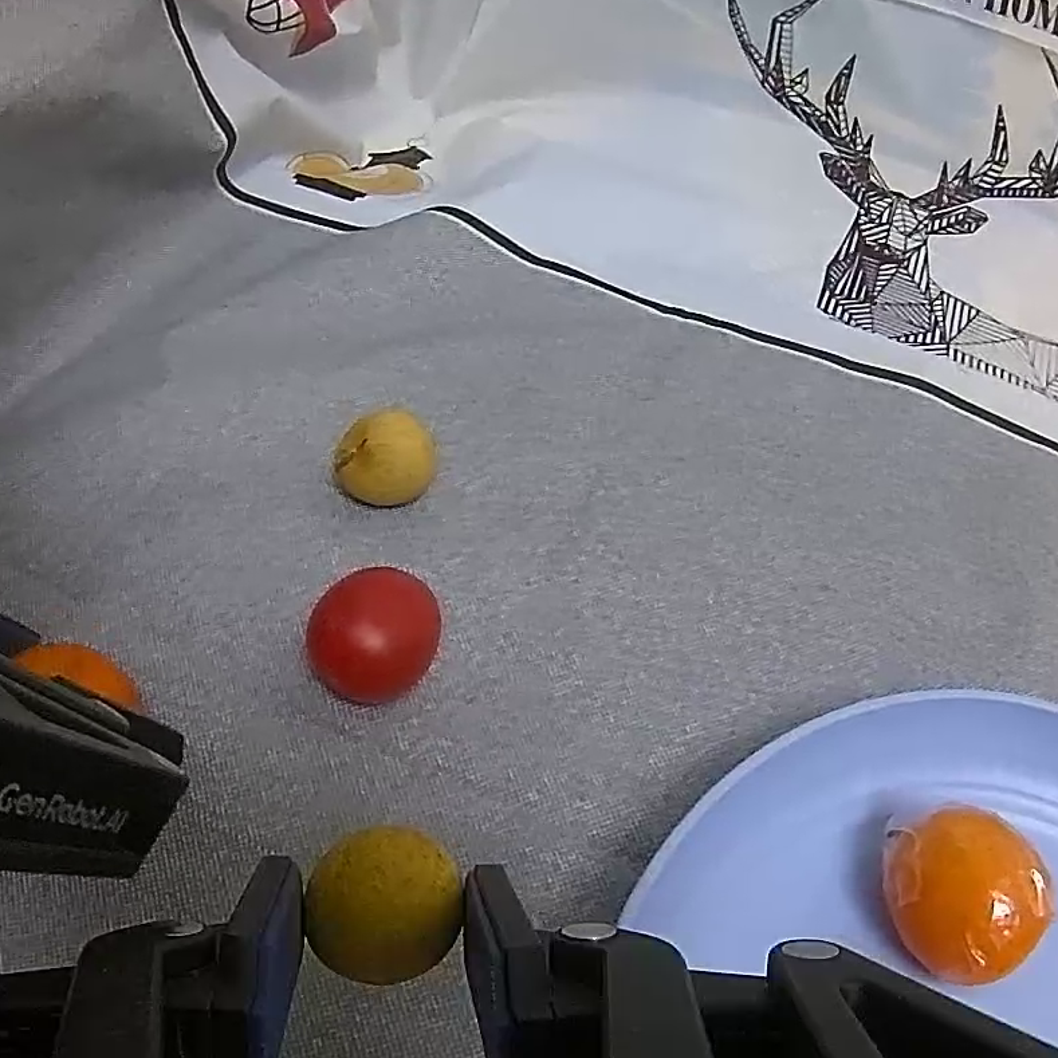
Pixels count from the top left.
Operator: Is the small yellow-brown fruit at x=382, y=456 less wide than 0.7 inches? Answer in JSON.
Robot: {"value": false}
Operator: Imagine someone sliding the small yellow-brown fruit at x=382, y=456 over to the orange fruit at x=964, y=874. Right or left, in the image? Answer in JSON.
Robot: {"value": "right"}
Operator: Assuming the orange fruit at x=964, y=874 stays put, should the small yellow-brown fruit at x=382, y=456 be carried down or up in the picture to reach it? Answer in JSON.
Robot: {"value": "down"}
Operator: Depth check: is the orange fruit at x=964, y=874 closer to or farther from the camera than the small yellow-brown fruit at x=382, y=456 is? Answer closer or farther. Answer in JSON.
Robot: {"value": "closer"}
